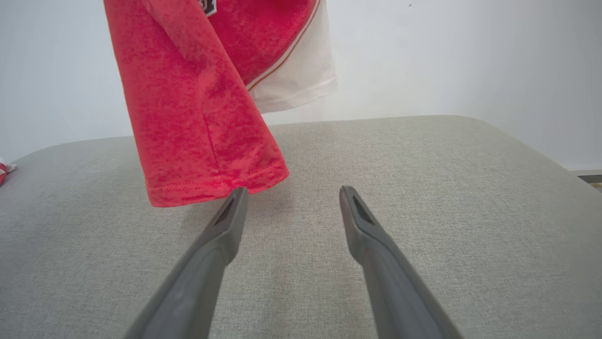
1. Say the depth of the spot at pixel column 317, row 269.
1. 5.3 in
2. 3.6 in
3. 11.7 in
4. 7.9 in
4.
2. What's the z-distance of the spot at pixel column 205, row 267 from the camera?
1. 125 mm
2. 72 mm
2.
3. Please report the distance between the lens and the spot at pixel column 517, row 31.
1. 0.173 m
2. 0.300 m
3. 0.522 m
3.
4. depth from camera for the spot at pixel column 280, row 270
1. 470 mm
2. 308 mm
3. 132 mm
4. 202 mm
4.
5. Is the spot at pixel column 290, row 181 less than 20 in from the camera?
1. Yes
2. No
1.
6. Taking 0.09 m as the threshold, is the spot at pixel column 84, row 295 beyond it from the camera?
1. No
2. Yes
2.
